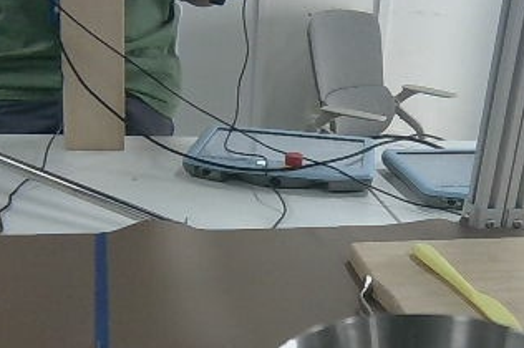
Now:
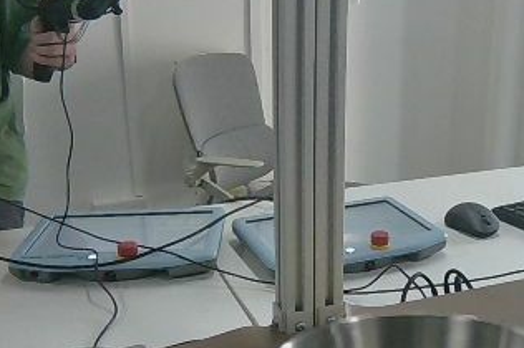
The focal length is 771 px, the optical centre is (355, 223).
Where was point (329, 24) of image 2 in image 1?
out of view
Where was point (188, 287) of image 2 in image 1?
[345, 201]
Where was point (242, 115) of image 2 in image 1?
[365, 74]
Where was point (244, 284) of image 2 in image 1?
[398, 204]
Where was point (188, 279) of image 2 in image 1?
[344, 195]
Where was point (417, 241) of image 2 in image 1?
out of view
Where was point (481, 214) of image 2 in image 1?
out of view
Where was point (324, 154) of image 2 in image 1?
out of view
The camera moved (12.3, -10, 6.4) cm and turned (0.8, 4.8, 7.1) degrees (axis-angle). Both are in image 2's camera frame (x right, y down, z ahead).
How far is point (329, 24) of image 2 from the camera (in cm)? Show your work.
Match in image 1: out of view, so can't triangulate
Depth ≈ 65.6 cm
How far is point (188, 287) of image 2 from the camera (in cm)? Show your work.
Match in image 1: (345, 201)
Lens distortion: small
Without the rotation = (345, 201) rotated by (-0.8, -4.8, -7.1) degrees = (278, 217)
Disparity in x = 278 − 188 = 90 px
Pixels from centre = 278 − 355 = -77 px
Depth = (focal length × move right − pixels from centre × move ahead) / disparity = (771 × 12.3 − (-77) × 6.4) / 90 = (9483.3 − (-492.8)) / 90 = 9976.1 / 90 = 110.8 cm
